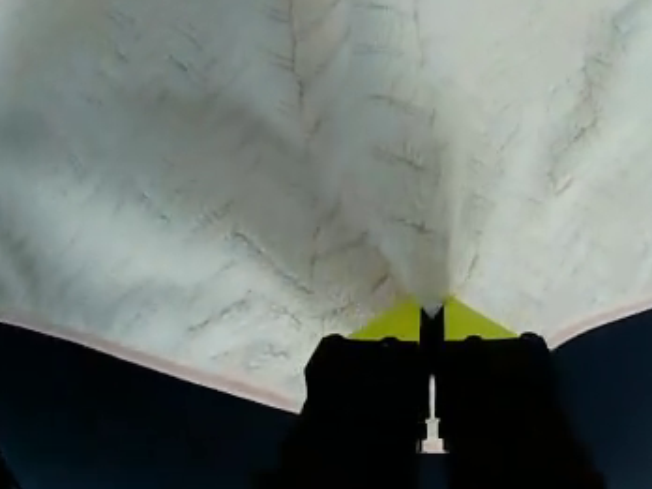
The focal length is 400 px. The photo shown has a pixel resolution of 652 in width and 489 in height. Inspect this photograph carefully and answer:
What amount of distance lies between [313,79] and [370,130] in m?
0.035

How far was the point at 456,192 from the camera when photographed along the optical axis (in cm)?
16.8

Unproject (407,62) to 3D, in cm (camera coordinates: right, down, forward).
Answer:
(3.5, -8.2, 16.3)

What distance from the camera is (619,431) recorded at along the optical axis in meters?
0.180

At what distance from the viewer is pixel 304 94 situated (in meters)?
0.167

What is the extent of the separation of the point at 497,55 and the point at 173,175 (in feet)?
0.547

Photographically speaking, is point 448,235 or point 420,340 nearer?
point 420,340

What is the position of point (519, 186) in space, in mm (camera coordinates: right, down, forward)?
(90, -26, 168)

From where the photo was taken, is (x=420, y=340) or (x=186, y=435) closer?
(x=420, y=340)

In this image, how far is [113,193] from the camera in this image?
18.2 centimetres

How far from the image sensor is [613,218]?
0.539 ft

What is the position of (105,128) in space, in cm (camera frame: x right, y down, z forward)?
(-12.1, -5.2, 18.1)

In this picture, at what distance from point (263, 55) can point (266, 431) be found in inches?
7.25

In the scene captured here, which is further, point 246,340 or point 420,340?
point 246,340

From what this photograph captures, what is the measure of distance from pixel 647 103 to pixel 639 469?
0.255 meters

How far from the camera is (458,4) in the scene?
15.8 cm

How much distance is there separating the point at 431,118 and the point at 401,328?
106 mm

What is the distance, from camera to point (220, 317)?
182 mm

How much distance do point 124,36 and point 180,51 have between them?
0.145 ft

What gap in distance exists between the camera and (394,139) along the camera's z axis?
0.167m

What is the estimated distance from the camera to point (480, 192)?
0.168 m
